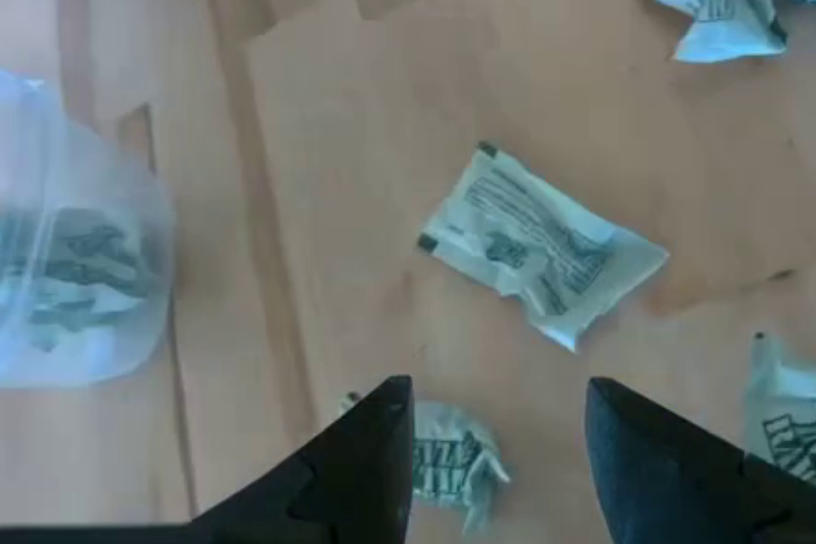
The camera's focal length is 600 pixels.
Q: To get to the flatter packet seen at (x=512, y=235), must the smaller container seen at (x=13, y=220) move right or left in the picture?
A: Right.
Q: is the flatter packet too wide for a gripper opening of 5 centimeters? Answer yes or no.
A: No.
